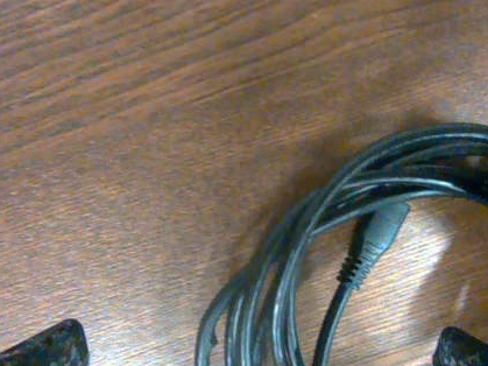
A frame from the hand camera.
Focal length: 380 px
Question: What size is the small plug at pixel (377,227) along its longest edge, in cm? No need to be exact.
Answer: Approximately 3 centimeters

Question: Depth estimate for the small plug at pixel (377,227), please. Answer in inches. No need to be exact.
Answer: Approximately 6 inches

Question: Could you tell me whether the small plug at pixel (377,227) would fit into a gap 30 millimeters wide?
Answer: Yes

